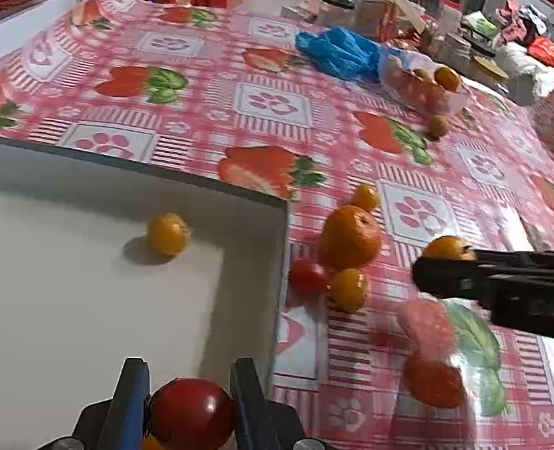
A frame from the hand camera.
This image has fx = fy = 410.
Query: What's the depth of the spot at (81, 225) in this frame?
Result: 227 mm.
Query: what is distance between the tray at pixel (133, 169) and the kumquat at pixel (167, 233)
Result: 48 mm.
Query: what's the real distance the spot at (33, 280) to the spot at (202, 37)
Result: 423 mm.
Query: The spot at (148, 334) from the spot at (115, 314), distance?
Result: 21 mm.
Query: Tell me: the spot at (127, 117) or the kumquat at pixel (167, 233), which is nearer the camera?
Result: The kumquat at pixel (167, 233).
